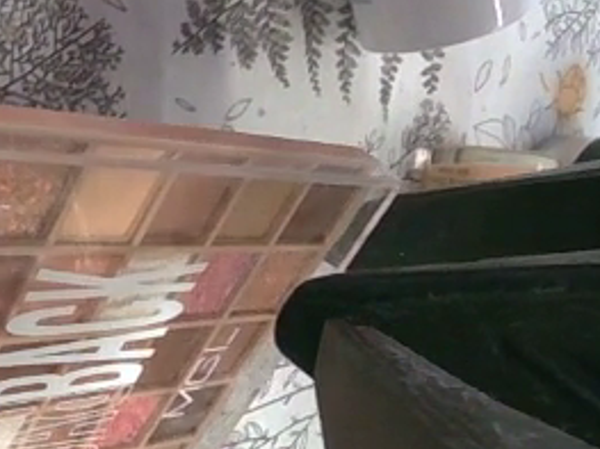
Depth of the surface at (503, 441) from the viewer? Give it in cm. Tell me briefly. Looking through the camera, the surface at (503, 441) is about 10.2 centimetres away.
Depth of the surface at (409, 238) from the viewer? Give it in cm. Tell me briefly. Looking through the camera, the surface at (409, 238) is about 21.4 centimetres away.
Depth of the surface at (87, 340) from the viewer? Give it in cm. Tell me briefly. Looking through the camera, the surface at (87, 340) is about 18.0 centimetres away.
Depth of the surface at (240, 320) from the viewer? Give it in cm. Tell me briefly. Looking through the camera, the surface at (240, 320) is about 20.8 centimetres away.
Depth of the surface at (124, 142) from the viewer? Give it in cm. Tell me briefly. Looking through the camera, the surface at (124, 142) is about 17.3 centimetres away.
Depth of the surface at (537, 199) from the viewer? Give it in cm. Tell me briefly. Looking through the camera, the surface at (537, 199) is about 20.9 centimetres away.
